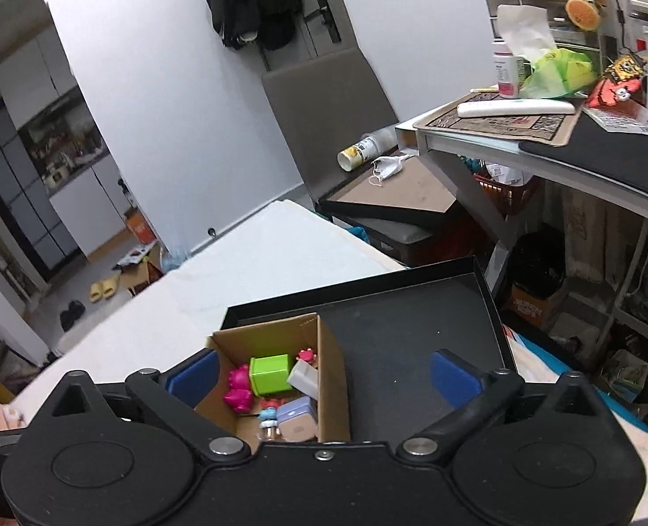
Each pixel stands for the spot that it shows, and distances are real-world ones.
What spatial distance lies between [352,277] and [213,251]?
41.3cm

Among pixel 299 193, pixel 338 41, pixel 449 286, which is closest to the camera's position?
pixel 449 286

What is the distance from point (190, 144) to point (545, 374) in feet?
5.677

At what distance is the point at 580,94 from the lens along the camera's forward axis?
34.5cm

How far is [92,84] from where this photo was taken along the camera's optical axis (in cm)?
113.3

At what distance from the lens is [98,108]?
120.5 centimetres

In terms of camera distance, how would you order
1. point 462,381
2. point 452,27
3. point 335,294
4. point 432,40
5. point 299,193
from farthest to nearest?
1. point 299,193
2. point 432,40
3. point 452,27
4. point 335,294
5. point 462,381

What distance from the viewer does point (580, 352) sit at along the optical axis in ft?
2.382

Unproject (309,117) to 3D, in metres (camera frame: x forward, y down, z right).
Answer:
(0.928, -0.438, -0.043)

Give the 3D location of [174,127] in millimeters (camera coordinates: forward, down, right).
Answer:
(1462, -698, -761)

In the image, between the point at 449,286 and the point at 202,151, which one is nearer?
the point at 449,286

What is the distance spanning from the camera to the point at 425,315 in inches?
17.78

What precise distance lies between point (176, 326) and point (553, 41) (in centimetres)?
88.6

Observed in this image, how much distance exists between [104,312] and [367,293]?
6.164 feet

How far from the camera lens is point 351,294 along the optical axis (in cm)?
51.6

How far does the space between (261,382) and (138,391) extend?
1.129 ft

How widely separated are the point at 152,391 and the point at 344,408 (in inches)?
12.57

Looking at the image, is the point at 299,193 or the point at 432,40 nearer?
the point at 432,40

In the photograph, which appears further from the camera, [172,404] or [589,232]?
[589,232]

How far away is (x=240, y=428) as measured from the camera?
0.394 m

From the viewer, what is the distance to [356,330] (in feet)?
1.558

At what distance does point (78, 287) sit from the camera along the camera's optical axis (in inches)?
86.14

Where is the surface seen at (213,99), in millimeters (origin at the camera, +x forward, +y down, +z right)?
(1507, -858, -576)
